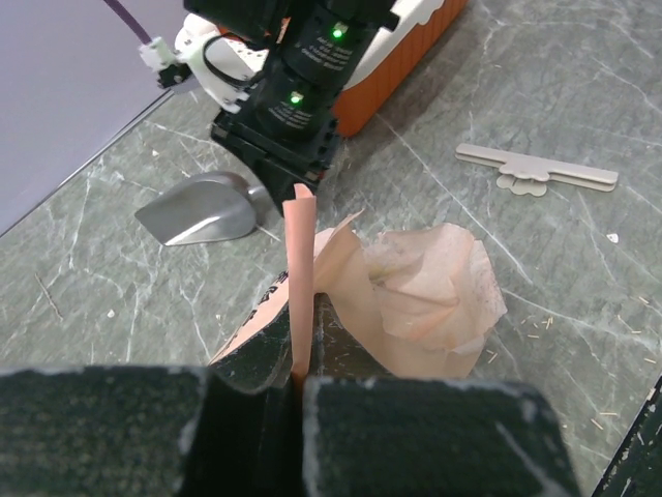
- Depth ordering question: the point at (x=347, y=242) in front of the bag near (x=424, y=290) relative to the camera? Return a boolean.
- True
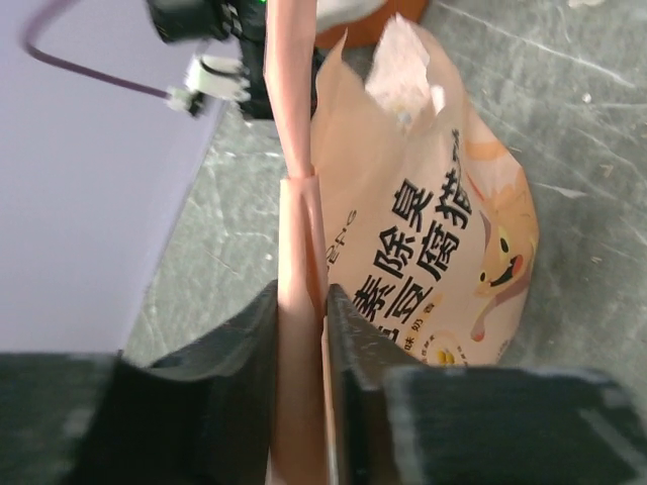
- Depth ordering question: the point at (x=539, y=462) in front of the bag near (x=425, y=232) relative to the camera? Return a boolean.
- True
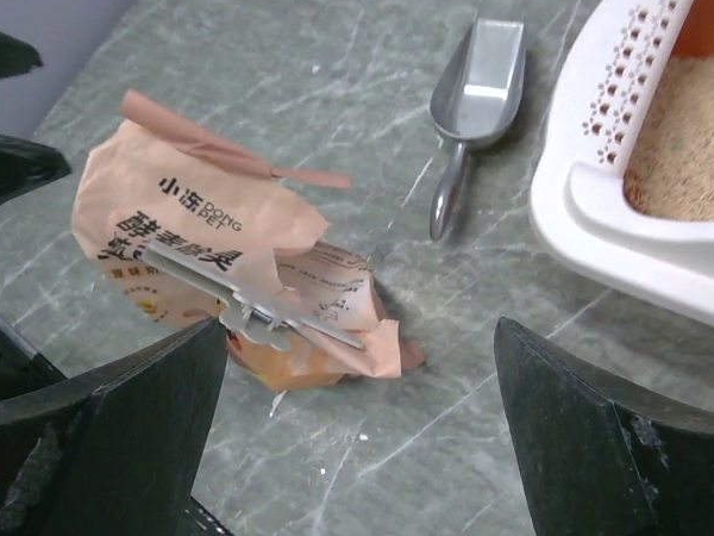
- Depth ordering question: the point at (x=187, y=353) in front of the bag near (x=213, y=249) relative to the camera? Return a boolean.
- True
